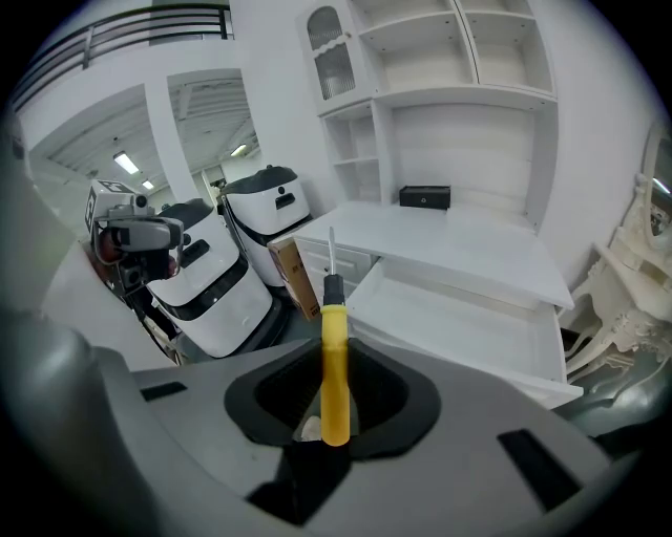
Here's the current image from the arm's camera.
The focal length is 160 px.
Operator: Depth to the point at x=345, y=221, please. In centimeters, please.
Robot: I'd estimate 67.0 cm.
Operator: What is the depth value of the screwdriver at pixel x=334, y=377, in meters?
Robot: It's about 0.097 m away.
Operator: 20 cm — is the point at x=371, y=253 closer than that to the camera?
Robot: No
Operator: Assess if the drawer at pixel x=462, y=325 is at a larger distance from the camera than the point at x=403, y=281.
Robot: No
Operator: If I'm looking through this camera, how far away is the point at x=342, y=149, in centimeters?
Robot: That's 74.3 cm.
